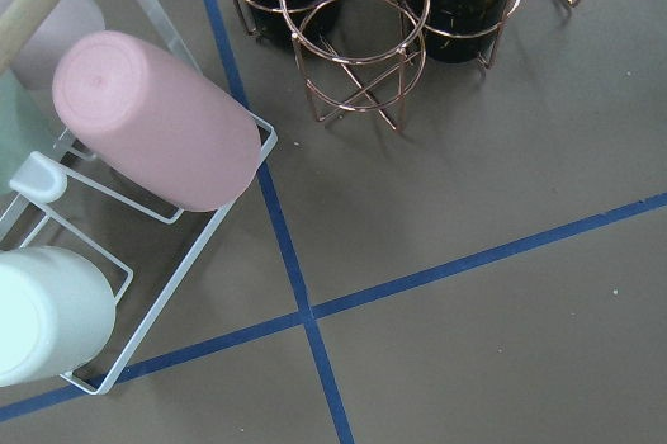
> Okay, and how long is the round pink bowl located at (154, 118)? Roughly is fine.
It's about 11 cm long.
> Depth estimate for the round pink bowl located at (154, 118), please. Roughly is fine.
The camera is 29 cm from the round pink bowl located at (154, 118).
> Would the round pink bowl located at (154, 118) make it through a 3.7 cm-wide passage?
No.
